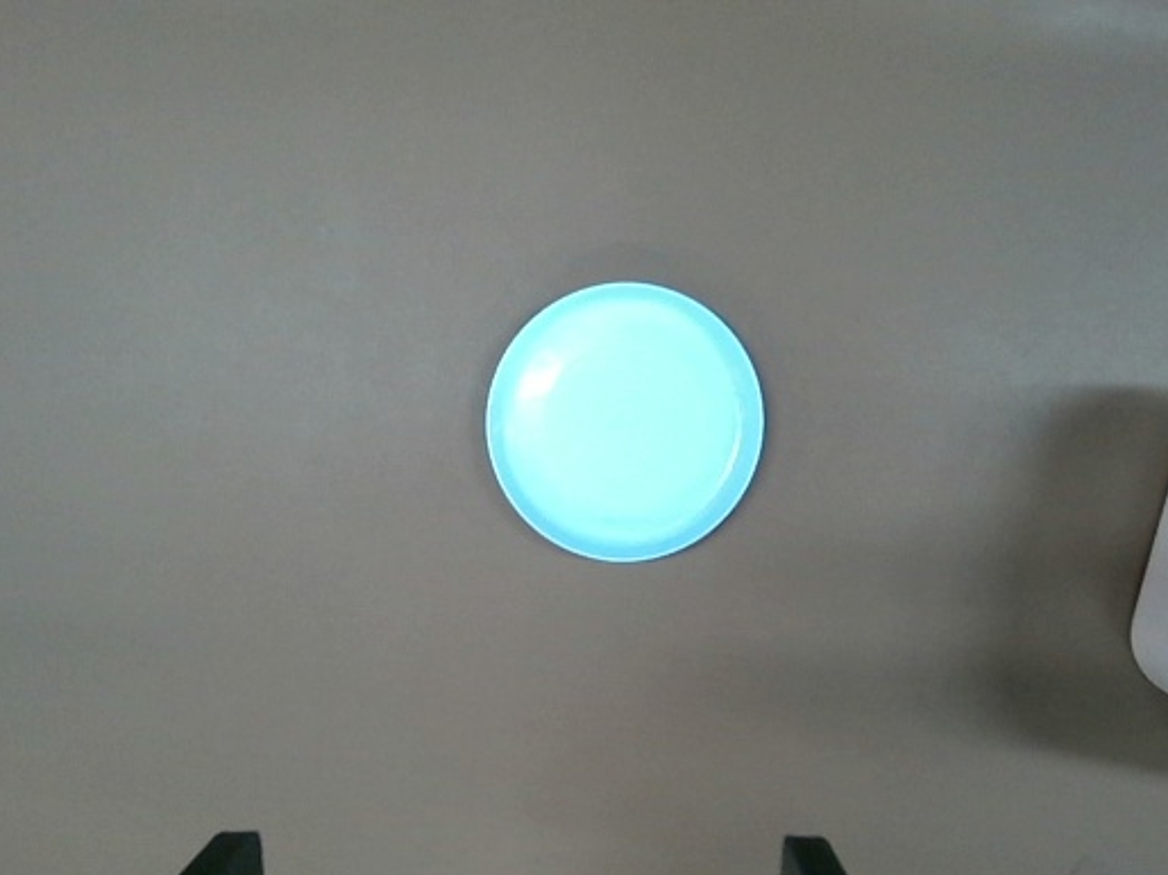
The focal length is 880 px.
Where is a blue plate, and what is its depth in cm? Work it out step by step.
Pixel: (627, 420)
Edges: (624, 282), (624, 563)
Size in the image = 563 − 282 = 281 px
True size ≈ 18.9 cm
Depth = focal length × true size / size in the image = 880 × 18.9 / 281 = 59.2 cm
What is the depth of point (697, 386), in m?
0.594
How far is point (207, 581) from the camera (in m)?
0.643
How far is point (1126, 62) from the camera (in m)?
0.559
